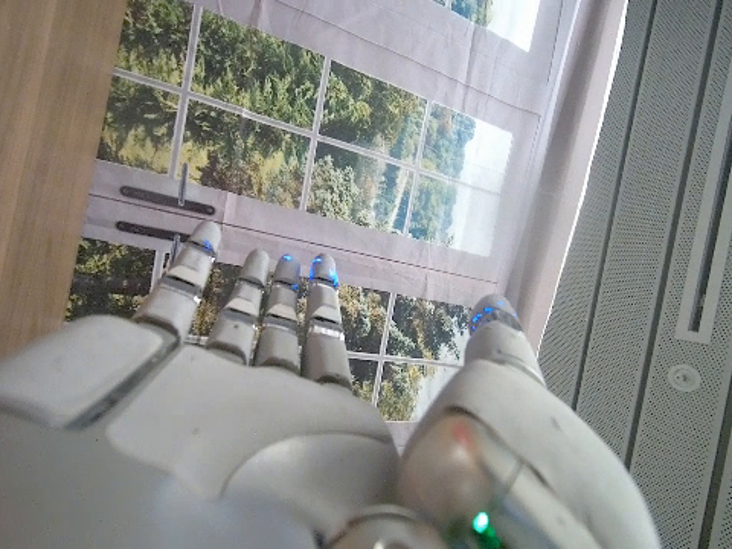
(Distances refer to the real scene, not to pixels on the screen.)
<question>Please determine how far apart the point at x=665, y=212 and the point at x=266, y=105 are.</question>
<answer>about 51.4 in</answer>
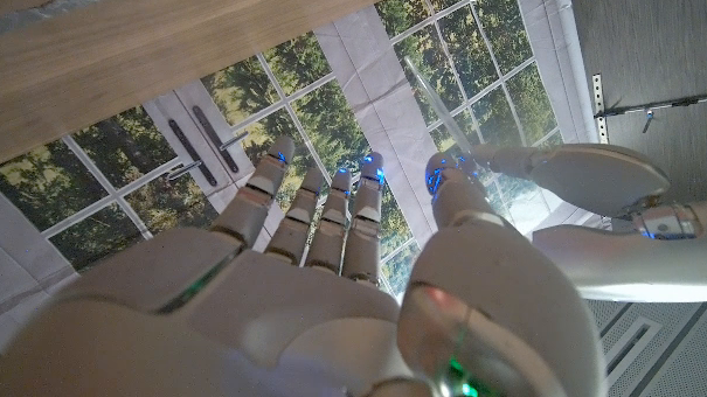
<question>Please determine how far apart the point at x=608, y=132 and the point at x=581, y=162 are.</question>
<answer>about 78.9 in</answer>
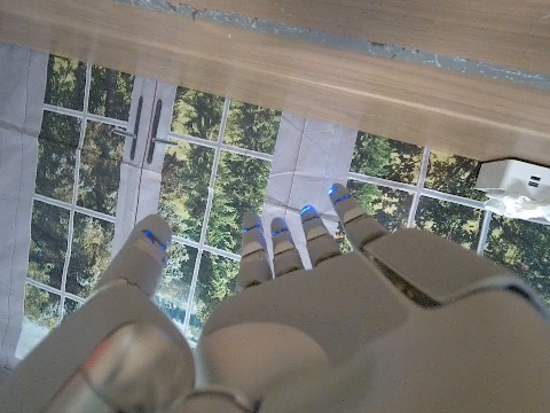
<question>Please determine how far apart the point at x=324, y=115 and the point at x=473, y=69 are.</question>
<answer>about 9.7 in</answer>
